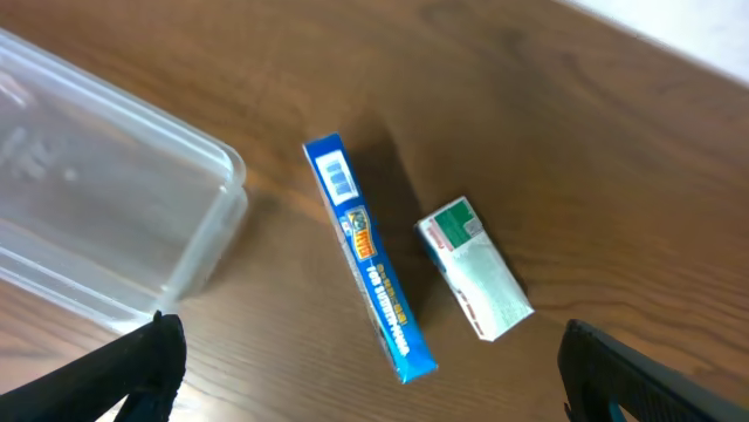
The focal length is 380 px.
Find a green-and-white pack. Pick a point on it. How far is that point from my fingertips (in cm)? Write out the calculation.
Where the fingertips would meet: pixel (370, 349), depth ≈ 9.5 cm
Green-and-white pack: pixel (489, 294), depth ≈ 32.7 cm
Ahead = object depth - fingertip depth = 32.7 - 9.5 = 23.2 cm
Right of the fingertips ≈ 10.3 cm
Down from the fingertips ≈ 3.9 cm
Straight-line distance = √(ahead² + right² + down²) = √(23.2² + 10.3² + 3.9²) = 25.7 cm
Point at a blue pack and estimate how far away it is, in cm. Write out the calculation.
Pixel: (402, 339)
Opposite edges: (318, 140), (418, 375)
Size in pixels = √((418 - 318)² + (375 - 140)²) = 255 px
Physical size ≈ 16.7 cm
Depth = focal length · physical size / size in pixels = 380 · 16.7 / 255 = 24.9 cm
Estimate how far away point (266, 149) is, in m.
0.358
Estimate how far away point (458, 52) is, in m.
0.405
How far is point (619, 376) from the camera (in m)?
0.073
